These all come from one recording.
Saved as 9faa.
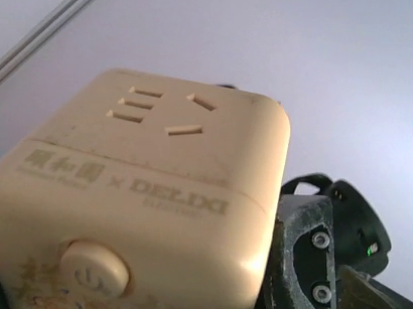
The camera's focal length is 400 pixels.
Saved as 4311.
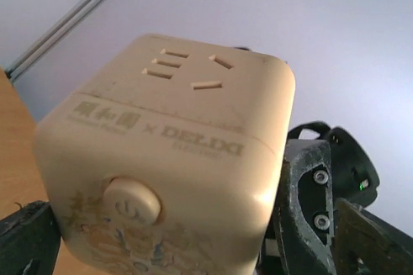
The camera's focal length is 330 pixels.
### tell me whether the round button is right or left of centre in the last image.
Left

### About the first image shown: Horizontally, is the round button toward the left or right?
Left

